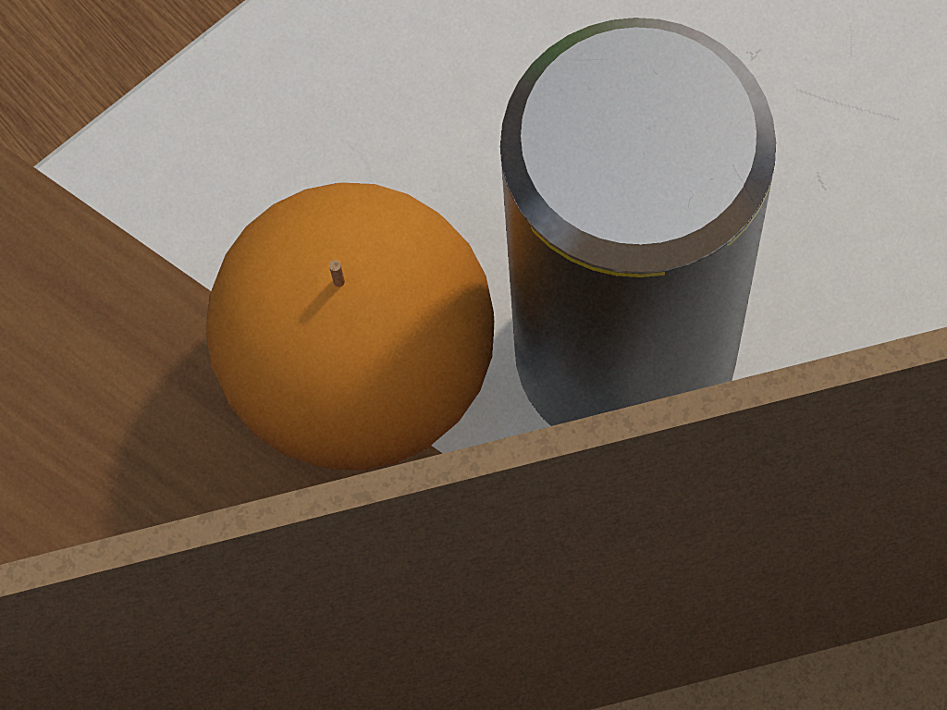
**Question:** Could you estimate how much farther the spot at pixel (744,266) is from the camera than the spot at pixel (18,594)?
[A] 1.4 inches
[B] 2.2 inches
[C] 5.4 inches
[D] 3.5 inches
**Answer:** [C] 5.4 inches

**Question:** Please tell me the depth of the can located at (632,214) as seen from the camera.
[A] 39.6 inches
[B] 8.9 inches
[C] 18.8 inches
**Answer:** [C] 18.8 inches

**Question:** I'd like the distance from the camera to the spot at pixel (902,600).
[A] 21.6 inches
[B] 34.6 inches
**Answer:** [A] 21.6 inches

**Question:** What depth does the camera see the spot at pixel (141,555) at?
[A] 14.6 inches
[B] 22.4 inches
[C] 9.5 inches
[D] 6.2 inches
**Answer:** [A] 14.6 inches

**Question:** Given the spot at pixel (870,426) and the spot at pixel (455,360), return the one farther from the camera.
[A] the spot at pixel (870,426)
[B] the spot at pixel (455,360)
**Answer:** [B] the spot at pixel (455,360)

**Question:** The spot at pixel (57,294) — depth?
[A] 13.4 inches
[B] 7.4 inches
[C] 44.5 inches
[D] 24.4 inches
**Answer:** [D] 24.4 inches

